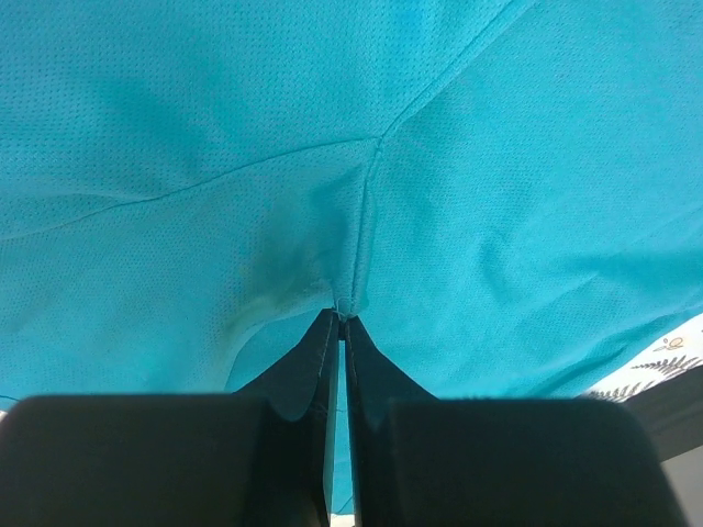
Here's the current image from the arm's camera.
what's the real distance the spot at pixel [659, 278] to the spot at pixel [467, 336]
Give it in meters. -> 0.097
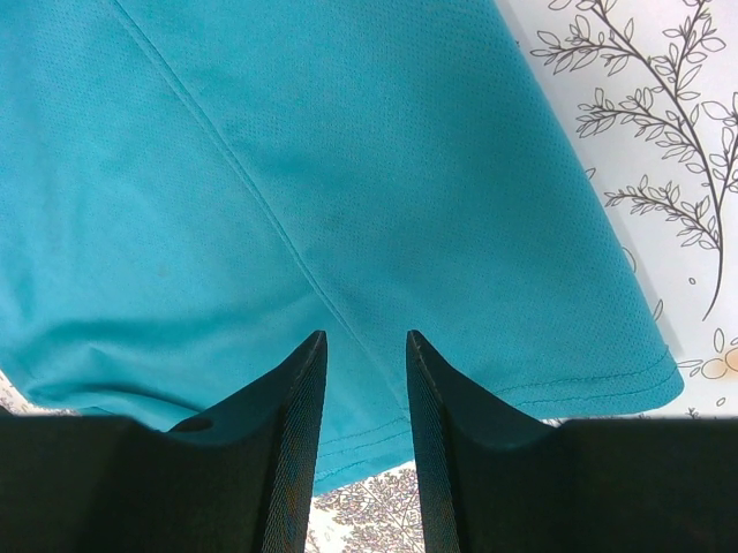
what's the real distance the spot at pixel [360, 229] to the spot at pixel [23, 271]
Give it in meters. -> 0.194
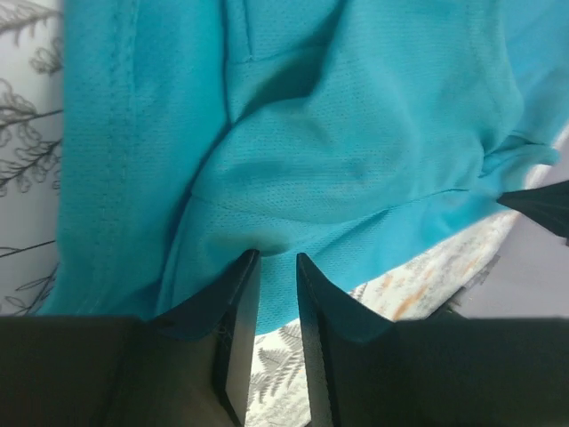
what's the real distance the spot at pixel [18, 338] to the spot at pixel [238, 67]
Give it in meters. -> 0.086
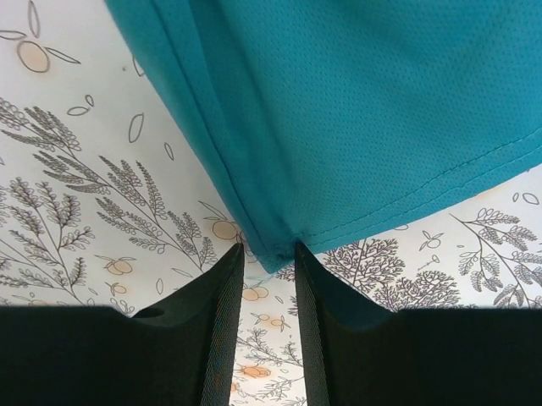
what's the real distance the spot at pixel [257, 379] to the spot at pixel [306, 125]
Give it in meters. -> 0.205
